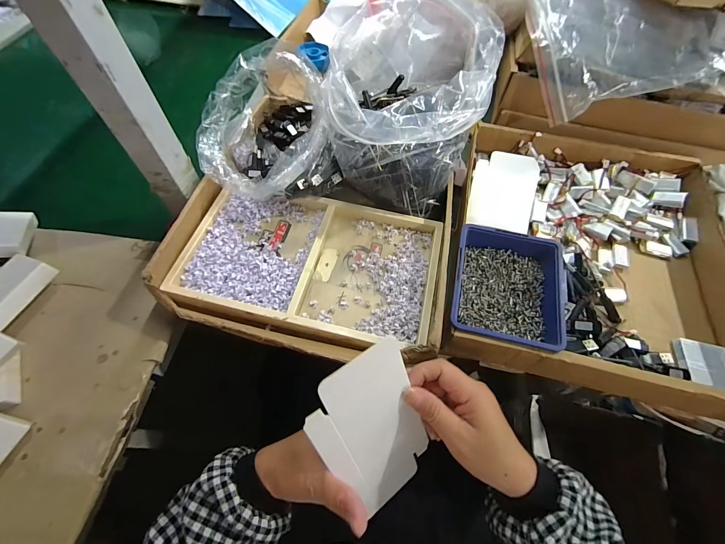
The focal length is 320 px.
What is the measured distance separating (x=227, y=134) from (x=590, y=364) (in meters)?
0.535

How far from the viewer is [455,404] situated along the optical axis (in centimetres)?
26.6

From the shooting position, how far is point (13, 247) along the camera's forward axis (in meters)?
0.416

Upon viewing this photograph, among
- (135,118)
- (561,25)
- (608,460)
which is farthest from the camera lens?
(608,460)

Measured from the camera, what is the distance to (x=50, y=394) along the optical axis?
35.7 centimetres

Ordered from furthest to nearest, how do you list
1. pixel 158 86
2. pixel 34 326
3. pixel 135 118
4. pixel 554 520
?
pixel 158 86 → pixel 34 326 → pixel 135 118 → pixel 554 520

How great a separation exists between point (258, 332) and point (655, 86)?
2.006 feet

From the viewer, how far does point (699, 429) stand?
650 millimetres

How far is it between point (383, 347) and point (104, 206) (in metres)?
0.494

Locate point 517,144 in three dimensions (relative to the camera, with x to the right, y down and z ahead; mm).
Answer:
(254, -210, 521)

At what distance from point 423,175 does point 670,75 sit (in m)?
0.345

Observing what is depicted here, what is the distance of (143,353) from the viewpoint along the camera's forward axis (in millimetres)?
375

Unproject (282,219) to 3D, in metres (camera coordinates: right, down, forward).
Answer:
(-0.118, -0.077, 0.467)

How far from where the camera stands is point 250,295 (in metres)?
0.399

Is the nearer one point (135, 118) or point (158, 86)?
point (135, 118)

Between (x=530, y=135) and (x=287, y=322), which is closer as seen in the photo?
(x=287, y=322)

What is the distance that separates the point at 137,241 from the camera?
0.449 metres

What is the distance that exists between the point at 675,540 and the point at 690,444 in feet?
0.585

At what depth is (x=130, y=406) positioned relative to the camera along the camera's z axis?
1.139 ft

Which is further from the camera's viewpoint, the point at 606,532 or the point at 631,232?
the point at 631,232

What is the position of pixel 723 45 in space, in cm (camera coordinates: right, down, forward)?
(46.9, -29.4, 41.1)

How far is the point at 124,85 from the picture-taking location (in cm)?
30.2

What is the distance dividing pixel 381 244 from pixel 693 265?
0.444 m
